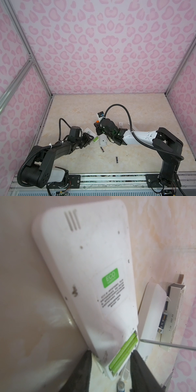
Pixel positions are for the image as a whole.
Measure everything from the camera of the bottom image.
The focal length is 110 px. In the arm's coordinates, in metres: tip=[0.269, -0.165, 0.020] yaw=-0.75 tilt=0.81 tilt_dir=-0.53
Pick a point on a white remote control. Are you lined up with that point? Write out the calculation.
White remote control: at (86, 267)
Where the gripper would land if lowered vertically: (109, 357)
Offset right in the image ≈ -0.021 m
Offset up in the image ≈ 0.072 m
Image right, in the arm's axes = (cos(yaw), sin(yaw)) = (cos(-0.75), sin(-0.75)) = (0.732, -0.682)
Image up, in the arm's axes = (-sin(yaw), cos(yaw)) = (0.682, 0.732)
Move = offset right × image right + offset up × image up = -0.021 × (0.732, -0.682) + 0.072 × (0.682, 0.732) = (0.034, 0.067) m
Target = tip + move = (0.269, -0.165) + (0.034, 0.067) = (0.303, -0.098) m
Length of the move = √(0.034² + 0.067²) = 0.075 m
Lined up (within 0.02 m)? 0.075 ≥ 0.02, so no
